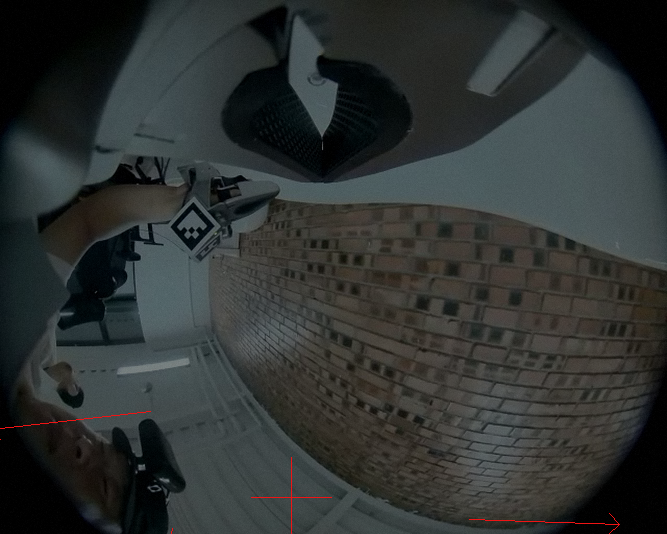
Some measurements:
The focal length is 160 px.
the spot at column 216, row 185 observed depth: 20 cm.
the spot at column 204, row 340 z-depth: 266 cm.
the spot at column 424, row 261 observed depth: 46 cm.
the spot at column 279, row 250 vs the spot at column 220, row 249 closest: The spot at column 279, row 250.
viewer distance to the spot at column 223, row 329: 201 cm.
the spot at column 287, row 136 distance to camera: 6 cm.
